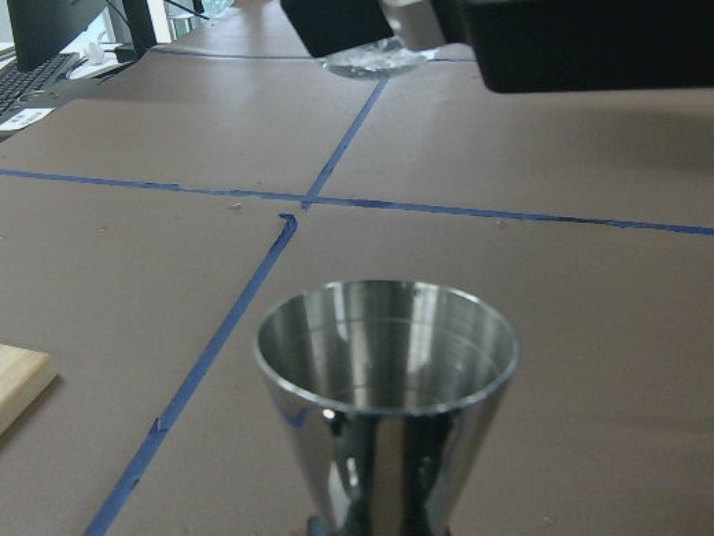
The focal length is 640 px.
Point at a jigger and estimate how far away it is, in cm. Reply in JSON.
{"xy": [387, 374], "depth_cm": 22.1}
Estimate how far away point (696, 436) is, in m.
0.33
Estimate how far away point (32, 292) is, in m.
0.48
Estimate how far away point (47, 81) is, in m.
1.22
